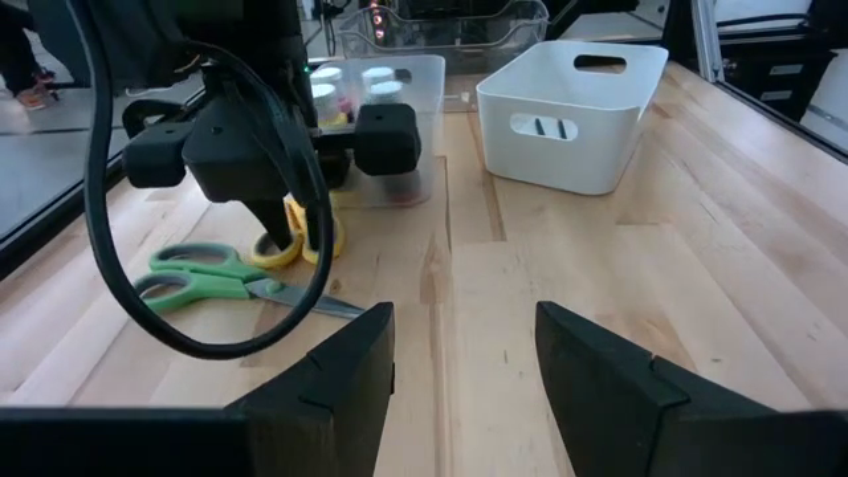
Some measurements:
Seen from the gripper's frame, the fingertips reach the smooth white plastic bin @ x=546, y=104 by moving 0.083 m right, 0.043 m up and 0.260 m forward.
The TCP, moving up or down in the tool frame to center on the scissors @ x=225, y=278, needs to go 0.075 m down.
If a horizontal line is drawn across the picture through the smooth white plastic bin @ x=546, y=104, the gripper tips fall below it.
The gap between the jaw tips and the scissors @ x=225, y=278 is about 0.254 m.
